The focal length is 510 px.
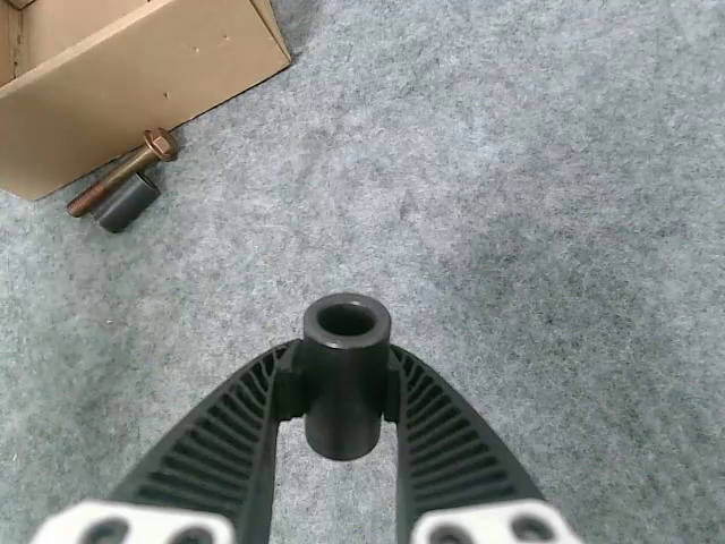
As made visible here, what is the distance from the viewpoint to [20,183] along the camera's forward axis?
0.300 metres

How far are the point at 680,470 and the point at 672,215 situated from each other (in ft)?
0.322

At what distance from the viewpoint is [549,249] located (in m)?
0.218

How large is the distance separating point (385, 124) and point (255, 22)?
0.082 meters

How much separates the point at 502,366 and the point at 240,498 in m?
0.148

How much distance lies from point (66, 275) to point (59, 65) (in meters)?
0.113

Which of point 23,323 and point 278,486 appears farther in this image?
point 23,323

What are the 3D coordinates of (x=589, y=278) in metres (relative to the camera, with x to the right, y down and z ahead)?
(0.089, 0.002, 0.210)

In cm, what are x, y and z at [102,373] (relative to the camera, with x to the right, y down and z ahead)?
(-13.8, 5.1, 26.1)

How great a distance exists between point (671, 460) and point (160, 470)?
6.96 inches

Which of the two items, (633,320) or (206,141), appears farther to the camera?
(206,141)

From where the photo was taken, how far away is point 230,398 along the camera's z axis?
0.102 m

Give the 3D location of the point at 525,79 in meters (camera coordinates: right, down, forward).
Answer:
(0.073, -0.092, 0.246)

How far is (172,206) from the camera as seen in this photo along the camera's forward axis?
0.283 m

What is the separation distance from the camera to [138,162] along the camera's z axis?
0.287 m

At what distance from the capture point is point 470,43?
26.2 cm

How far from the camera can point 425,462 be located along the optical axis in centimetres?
8.9

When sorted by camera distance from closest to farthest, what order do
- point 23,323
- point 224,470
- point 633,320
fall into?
point 224,470
point 633,320
point 23,323

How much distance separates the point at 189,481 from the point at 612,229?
191 mm

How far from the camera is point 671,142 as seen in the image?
0.715ft

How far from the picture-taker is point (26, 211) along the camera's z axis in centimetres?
31.6

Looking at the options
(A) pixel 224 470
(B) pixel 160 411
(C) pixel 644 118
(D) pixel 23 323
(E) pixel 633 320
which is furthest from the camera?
(D) pixel 23 323

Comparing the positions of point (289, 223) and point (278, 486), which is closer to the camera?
point (278, 486)
